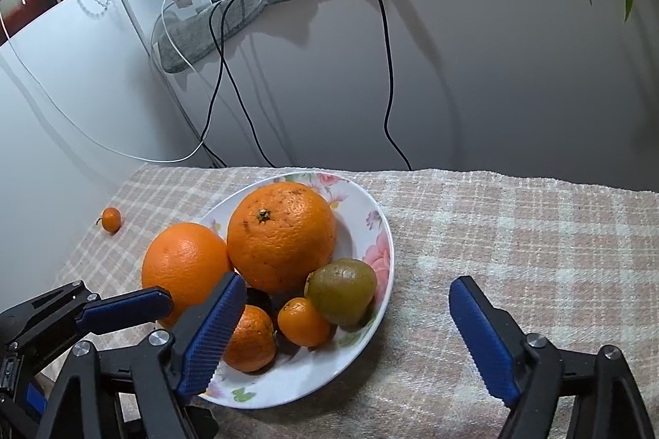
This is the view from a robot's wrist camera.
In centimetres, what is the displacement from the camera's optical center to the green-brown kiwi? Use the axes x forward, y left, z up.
(13.2, 0.1, -4.2)
